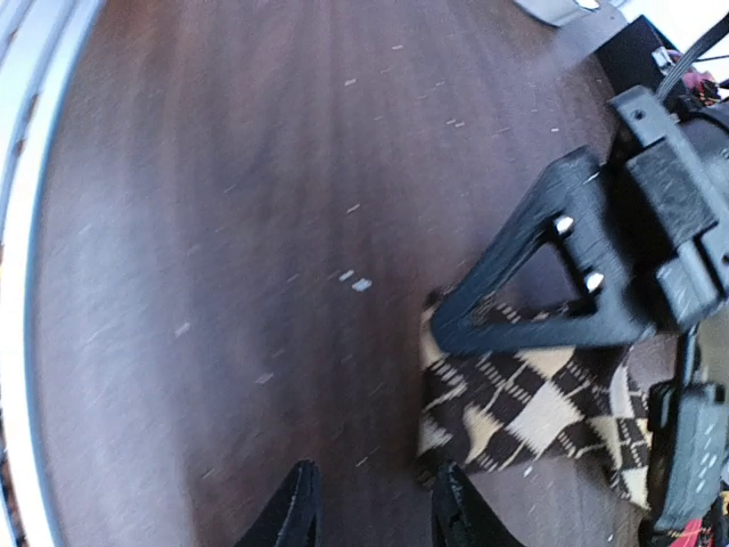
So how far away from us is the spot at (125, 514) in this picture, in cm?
That's 9 cm.

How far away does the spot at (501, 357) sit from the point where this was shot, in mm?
Estimated at 159 mm.

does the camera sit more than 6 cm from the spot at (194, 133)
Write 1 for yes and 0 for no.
1

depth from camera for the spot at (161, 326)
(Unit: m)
Roughly 0.12 m.

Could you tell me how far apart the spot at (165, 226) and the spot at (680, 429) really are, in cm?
Estimated: 20 cm.

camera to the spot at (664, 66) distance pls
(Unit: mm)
I'd say 256 mm.

